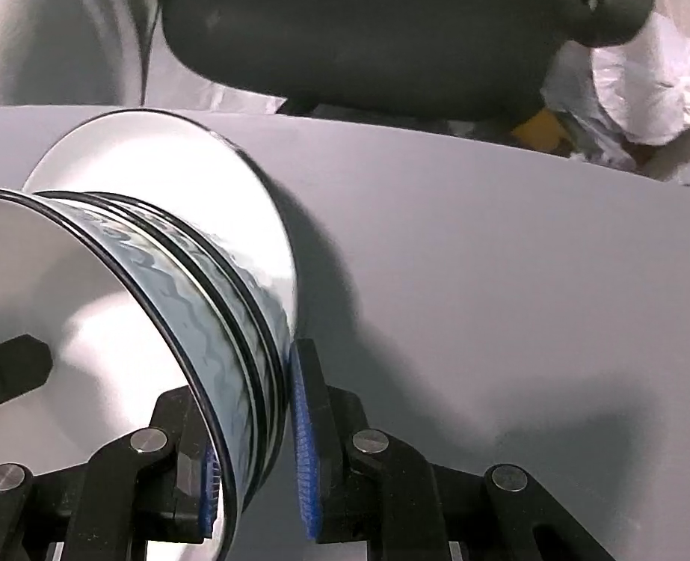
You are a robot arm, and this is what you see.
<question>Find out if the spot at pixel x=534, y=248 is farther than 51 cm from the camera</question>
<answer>no</answer>
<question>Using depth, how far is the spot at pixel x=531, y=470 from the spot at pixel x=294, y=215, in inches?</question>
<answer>It's about 8 in.</answer>
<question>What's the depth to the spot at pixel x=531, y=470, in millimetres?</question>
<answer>Approximately 229 mm.</answer>
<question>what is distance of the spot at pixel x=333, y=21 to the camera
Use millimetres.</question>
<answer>438 mm or so.</answer>
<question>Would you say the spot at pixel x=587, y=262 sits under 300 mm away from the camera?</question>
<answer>yes</answer>
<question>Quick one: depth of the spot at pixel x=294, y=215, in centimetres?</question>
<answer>Roughly 23 cm from the viewpoint.</answer>
